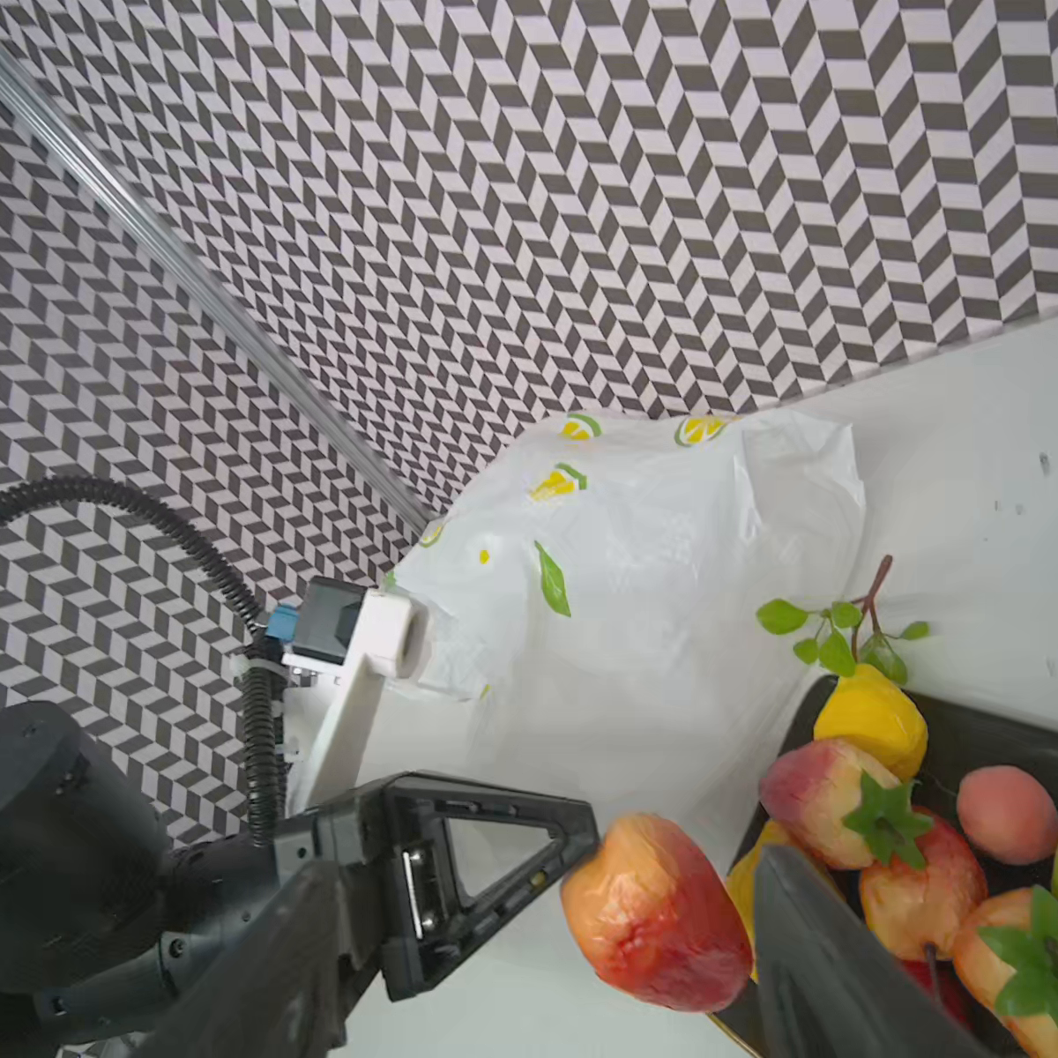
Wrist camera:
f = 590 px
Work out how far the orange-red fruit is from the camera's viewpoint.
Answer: 8.1 inches
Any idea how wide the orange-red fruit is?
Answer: 2.2 inches
